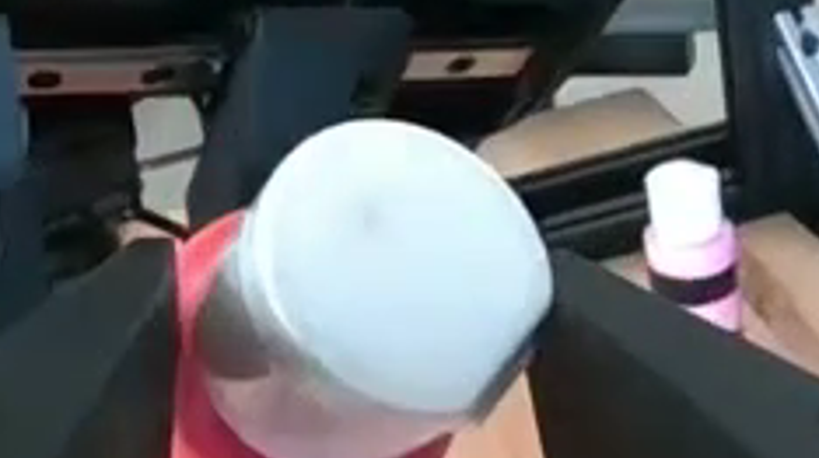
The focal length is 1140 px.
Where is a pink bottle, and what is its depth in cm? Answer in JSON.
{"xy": [694, 256], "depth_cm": 43.1}
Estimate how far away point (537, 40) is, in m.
0.210
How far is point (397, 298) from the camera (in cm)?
9.1
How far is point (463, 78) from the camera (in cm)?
22.1
